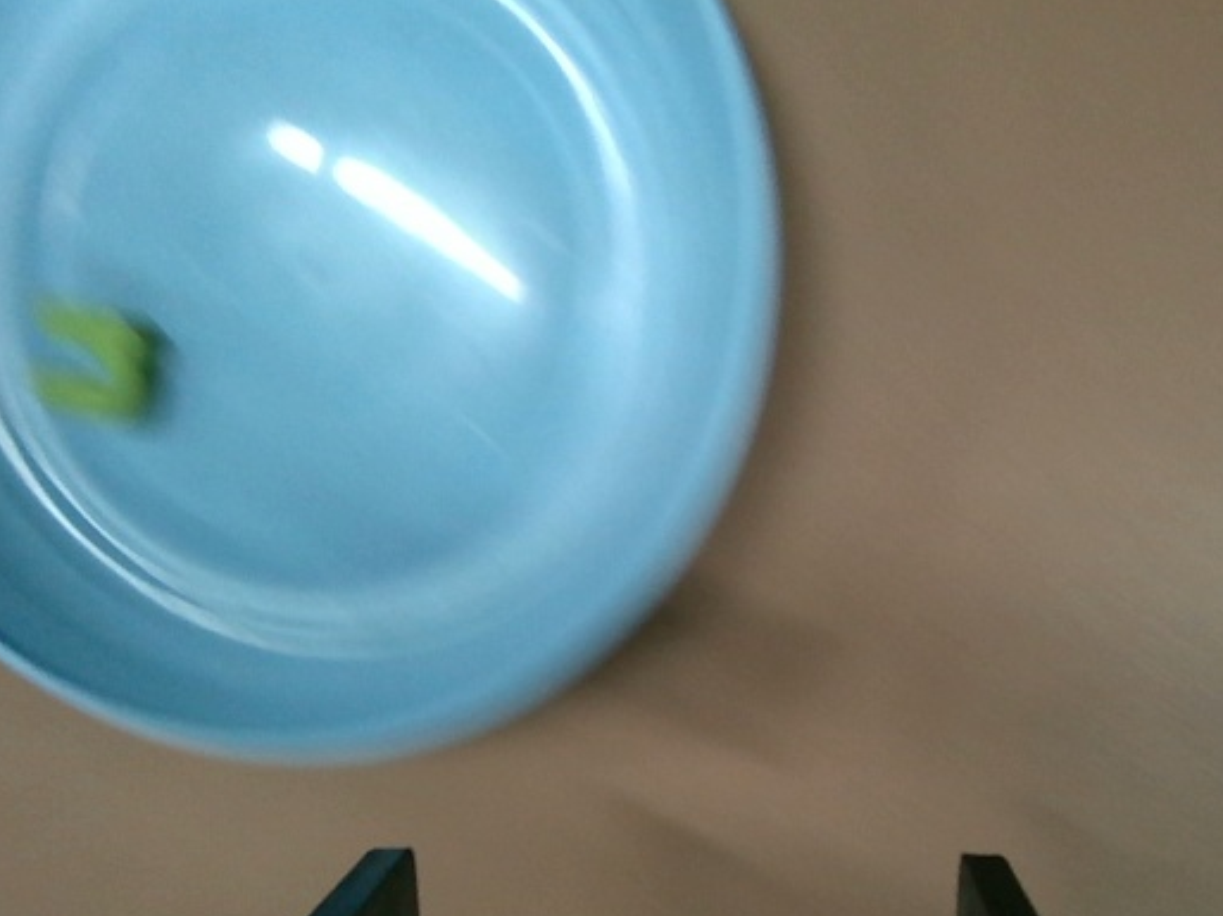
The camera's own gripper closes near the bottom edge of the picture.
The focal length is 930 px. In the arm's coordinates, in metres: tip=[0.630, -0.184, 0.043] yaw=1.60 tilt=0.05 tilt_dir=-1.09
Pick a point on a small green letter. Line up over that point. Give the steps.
Small green letter: pixel (134, 367)
Where the gripper would land: (708, 813)
Gap right in the image: about -0.115 m
Gap up in the image: about 0.100 m
Image right, in the arm's axes = (cos(yaw), sin(yaw)) = (cos(1.60), sin(1.60)) = (-0.029, 1.000)
Image up, in the arm's axes = (-sin(yaw), cos(yaw)) = (-1.000, -0.029)
Move = gap right * image right + gap up * image up = -0.115 * (-0.029, 1.000) + 0.100 * (-1.000, -0.029) = (-0.097, -0.118) m
Goal = tip + move = (0.630, -0.184) + (-0.097, -0.118) = (0.533, -0.302) m
Length of the move = sqrt((-0.097)^2 + (-0.118)^2) = 0.153 m
Lined up before moving (within 0.02 m)? 0.153 >= 0.02, so no
